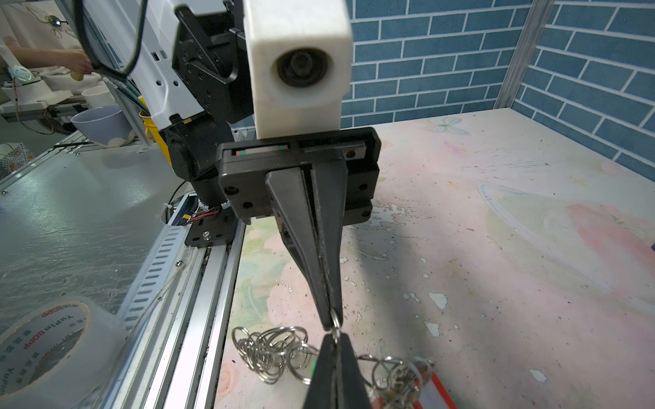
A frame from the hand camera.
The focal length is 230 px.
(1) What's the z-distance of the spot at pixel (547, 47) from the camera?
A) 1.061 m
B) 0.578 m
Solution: B)
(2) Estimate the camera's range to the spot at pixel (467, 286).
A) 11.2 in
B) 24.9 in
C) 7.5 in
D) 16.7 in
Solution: A)
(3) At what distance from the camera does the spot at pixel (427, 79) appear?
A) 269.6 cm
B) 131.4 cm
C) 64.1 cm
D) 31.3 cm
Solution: C)
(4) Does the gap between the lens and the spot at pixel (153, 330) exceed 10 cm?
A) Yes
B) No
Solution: A)
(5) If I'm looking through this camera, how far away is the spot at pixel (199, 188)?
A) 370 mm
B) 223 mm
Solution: A)
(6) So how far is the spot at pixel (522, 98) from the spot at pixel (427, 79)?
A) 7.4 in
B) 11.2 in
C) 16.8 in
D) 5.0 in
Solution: B)
